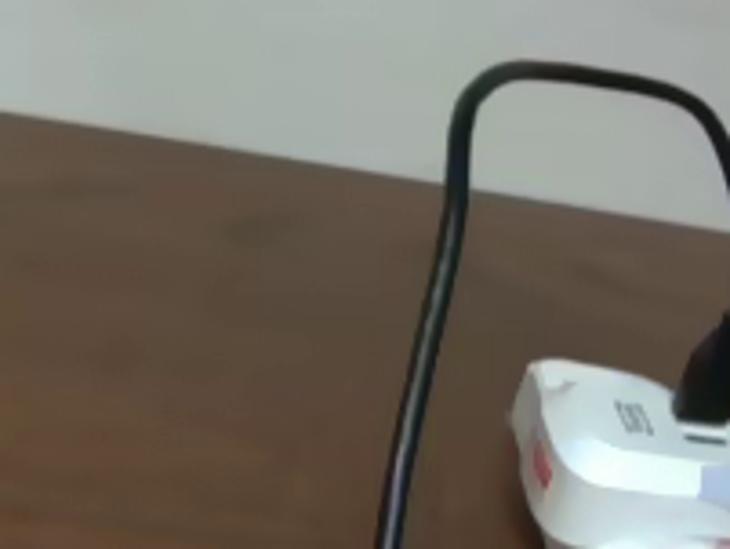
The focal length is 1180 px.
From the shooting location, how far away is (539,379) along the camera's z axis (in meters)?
0.406

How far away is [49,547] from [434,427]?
0.492 feet

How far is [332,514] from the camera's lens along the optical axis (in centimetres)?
37.4

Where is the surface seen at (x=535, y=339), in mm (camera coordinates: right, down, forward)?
(69, 28, 496)

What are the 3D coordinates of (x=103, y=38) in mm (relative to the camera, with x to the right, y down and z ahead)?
(-132, -118, 588)

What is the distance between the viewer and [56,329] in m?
0.435

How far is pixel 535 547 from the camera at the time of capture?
37.9cm

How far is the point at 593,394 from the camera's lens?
395 mm

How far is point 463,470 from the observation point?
407 millimetres

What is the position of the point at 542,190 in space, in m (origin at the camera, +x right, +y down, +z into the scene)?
(0.092, -0.043, 0.638)

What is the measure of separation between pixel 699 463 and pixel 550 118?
303mm

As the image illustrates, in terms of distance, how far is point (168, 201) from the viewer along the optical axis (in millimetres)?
545

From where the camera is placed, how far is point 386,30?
59.4 cm

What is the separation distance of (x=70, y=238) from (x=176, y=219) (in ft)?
0.172

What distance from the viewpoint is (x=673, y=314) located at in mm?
539
